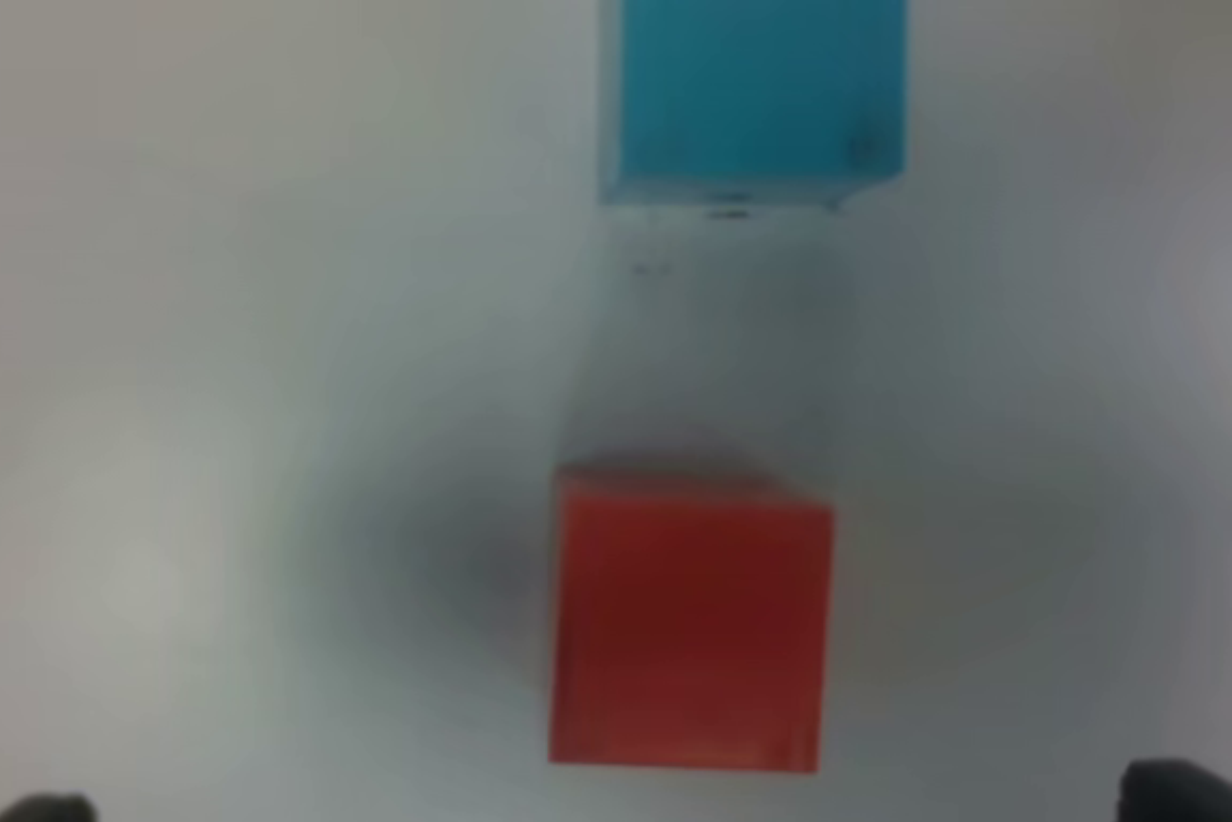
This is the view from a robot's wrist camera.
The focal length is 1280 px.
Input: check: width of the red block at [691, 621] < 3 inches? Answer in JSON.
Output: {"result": true}
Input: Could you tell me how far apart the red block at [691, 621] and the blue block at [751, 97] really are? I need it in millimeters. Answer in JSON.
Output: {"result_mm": 70}
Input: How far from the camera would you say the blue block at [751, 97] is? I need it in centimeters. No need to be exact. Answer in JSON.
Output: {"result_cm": 17}
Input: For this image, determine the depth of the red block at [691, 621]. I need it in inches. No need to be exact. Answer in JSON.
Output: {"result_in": 7}
